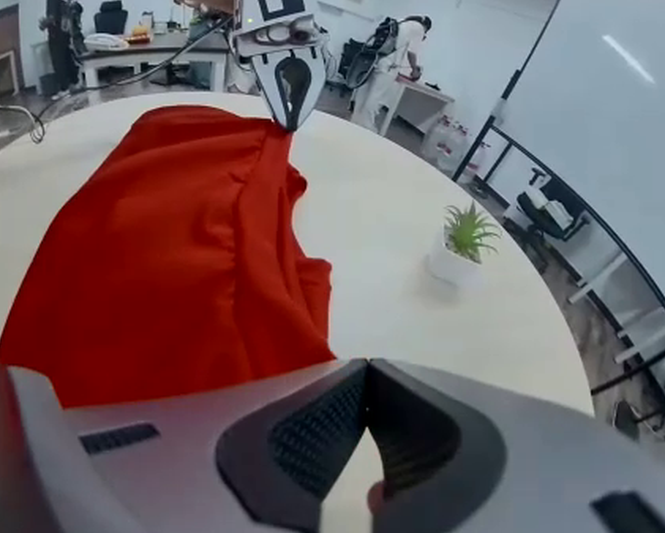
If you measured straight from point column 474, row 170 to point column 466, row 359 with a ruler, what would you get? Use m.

2.9 meters

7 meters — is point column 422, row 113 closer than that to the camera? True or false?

True

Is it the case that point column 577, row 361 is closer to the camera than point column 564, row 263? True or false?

True

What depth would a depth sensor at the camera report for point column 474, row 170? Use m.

2.3 meters

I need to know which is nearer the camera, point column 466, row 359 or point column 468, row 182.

Point column 466, row 359

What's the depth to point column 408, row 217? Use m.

0.3 meters

